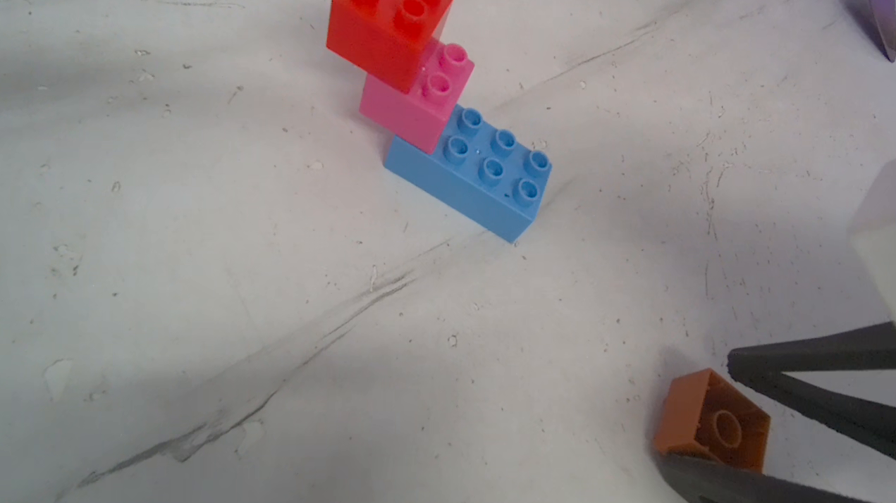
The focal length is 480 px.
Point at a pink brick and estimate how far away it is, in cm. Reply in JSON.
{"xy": [414, 115], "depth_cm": 16.9}
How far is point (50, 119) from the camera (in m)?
0.161
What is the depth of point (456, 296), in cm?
18.7
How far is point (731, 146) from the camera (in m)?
0.286
